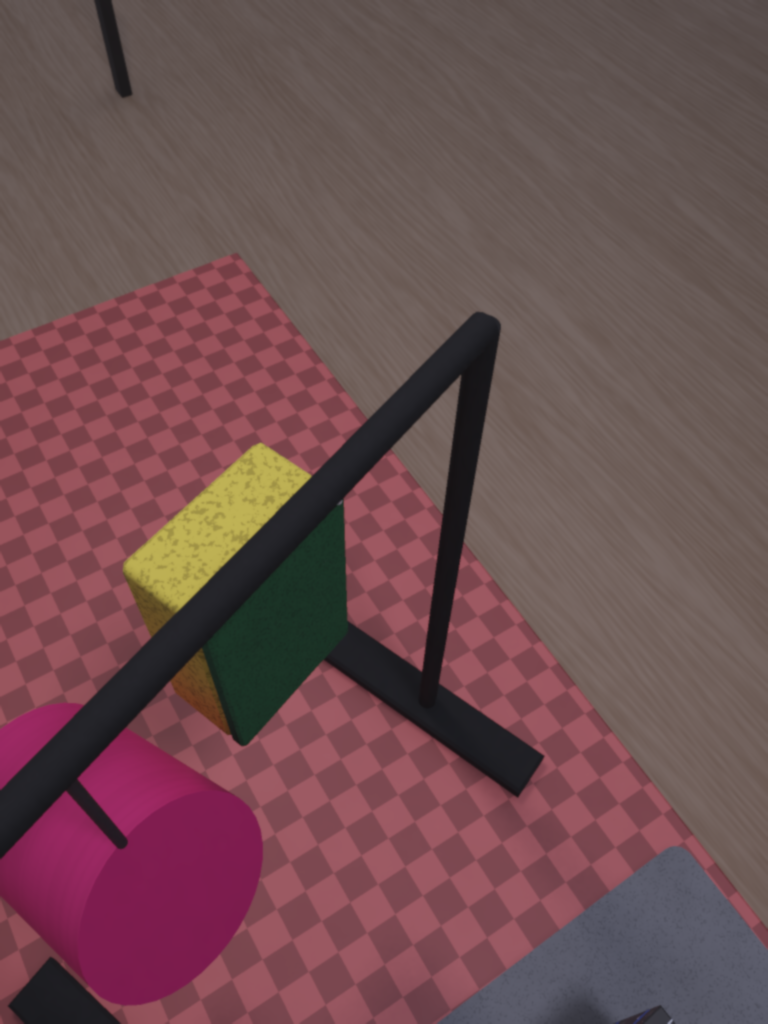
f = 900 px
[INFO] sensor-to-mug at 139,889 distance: 28.6 cm.
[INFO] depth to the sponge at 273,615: 28.4 cm.
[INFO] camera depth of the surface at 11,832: 20.7 cm.
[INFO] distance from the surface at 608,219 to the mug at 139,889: 223.2 cm.
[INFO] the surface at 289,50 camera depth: 265.8 cm.
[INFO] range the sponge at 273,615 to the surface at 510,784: 31.9 cm.
